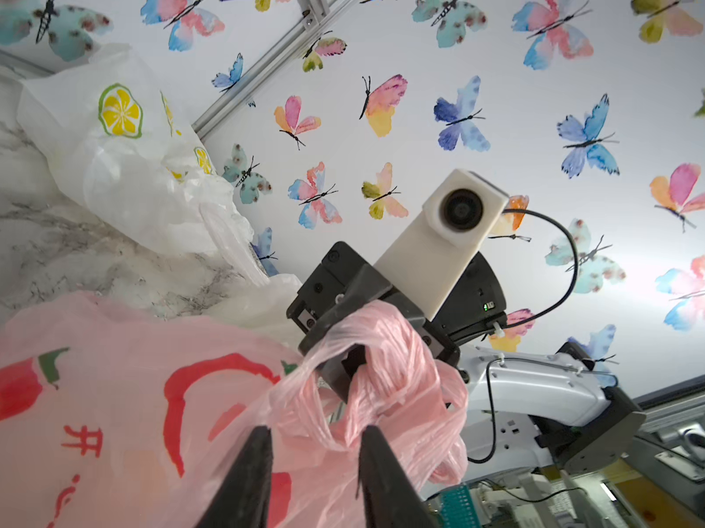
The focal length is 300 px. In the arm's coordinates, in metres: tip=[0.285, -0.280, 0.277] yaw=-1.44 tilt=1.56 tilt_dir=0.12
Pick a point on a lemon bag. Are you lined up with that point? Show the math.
Lemon bag: at (130, 163)
Where the gripper would land if lowered vertically: below the picture
Error right in the picture ≈ -0.156 m
Error up in the picture ≈ 0.320 m
Picture right, in the arm's axes = (cos(yaw), sin(yaw)) = (cos(-1.44), sin(-1.44)) = (0.130, -0.991)
Picture up, in the arm's axes = (-sin(yaw), cos(yaw)) = (0.991, 0.130)
Move = error right · picture right + error up · picture up = -0.156 · (0.130, -0.991) + 0.320 · (0.991, 0.130) = (0.297, 0.196) m
Goal = tip + move = (0.285, -0.280) + (0.297, 0.196) = (0.582, -0.084) m
Distance to move = √(0.297² + 0.196²) = 0.356 m
Lined up (within 0.02 m)? 0.356 ≥ 0.02, so no
